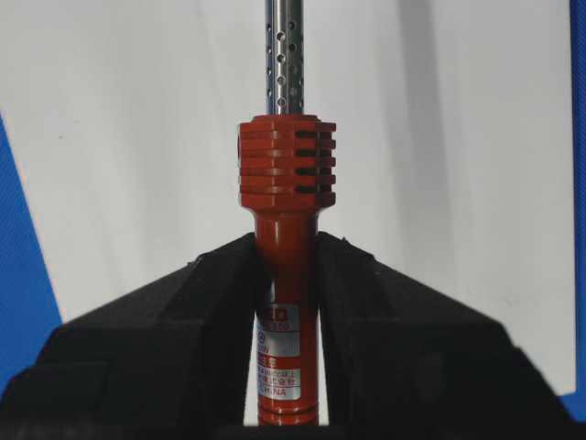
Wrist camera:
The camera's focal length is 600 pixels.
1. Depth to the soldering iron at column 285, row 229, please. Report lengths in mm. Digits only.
146
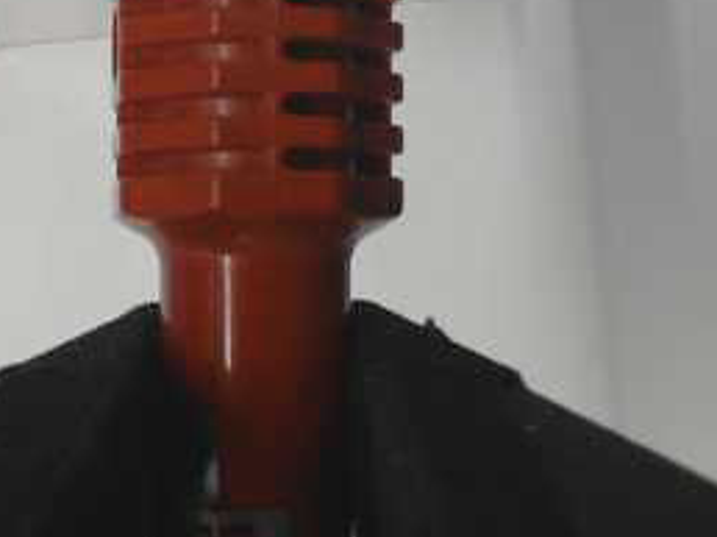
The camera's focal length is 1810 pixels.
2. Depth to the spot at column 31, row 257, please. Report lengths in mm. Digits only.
227
